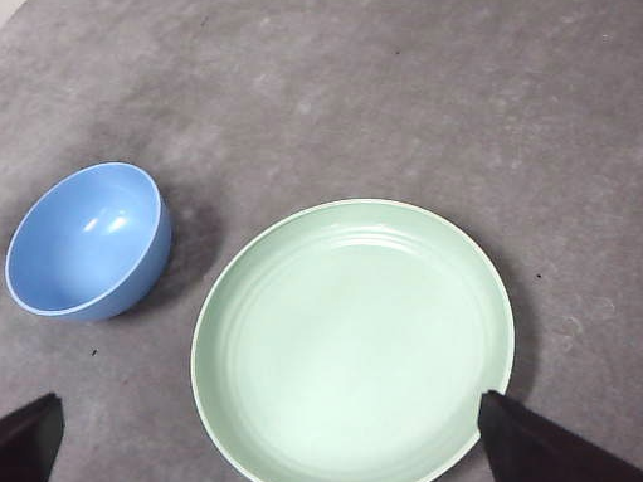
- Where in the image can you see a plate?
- (351, 349)
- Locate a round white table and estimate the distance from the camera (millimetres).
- I'd need a view that shows the round white table, and this one doesn't.
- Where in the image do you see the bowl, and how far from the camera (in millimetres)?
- (91, 241), 491 mm
